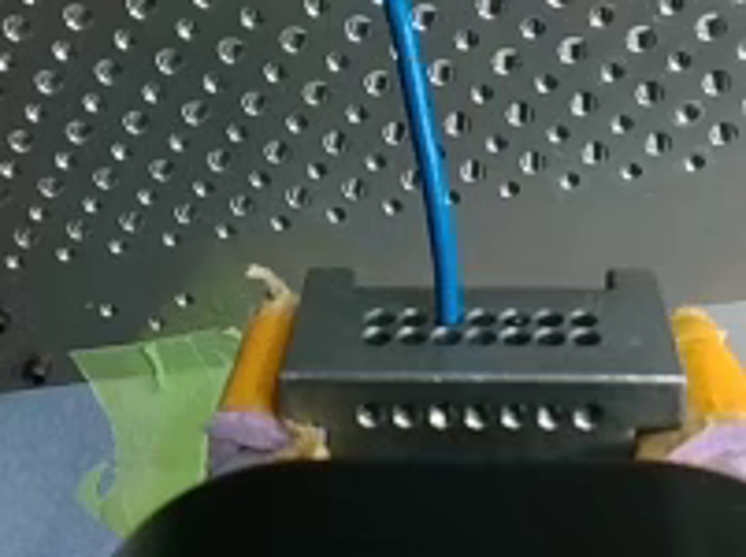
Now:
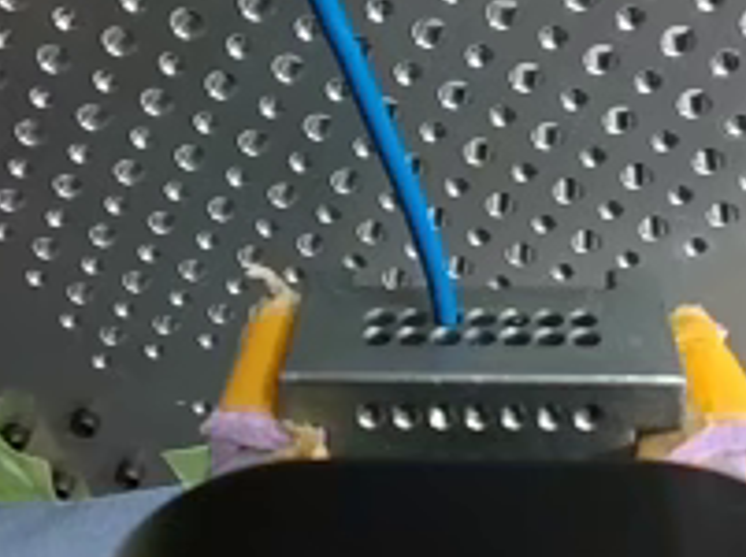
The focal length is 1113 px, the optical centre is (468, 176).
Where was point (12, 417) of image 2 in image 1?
out of view
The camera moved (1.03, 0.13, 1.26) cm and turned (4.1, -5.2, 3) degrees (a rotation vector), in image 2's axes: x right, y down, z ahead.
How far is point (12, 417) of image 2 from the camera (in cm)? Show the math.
Match in image 1: out of view, so can't triangulate
Estimated depth ≈ 39.9 cm
